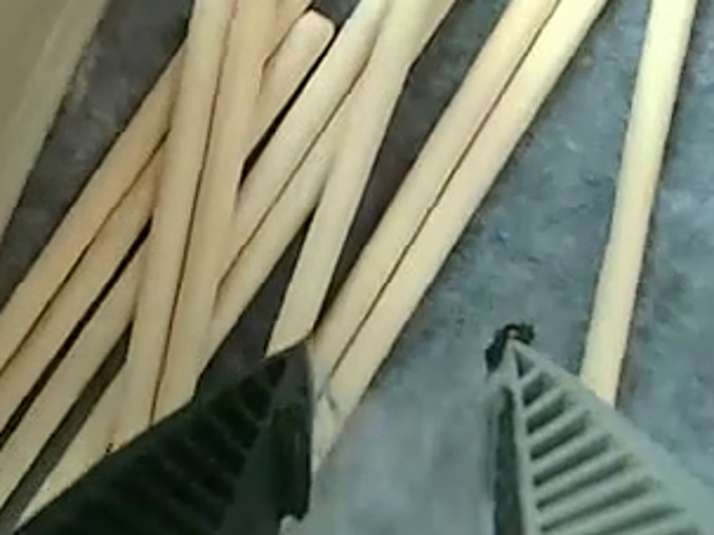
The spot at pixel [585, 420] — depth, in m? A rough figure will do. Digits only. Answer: 0.11
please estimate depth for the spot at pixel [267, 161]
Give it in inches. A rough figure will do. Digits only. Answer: 6
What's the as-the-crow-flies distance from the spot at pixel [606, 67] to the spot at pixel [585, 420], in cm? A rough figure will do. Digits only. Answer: 6
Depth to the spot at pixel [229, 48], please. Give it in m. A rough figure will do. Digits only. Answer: 0.15
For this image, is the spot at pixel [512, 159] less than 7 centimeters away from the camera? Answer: No.
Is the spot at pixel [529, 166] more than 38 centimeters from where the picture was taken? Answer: No.
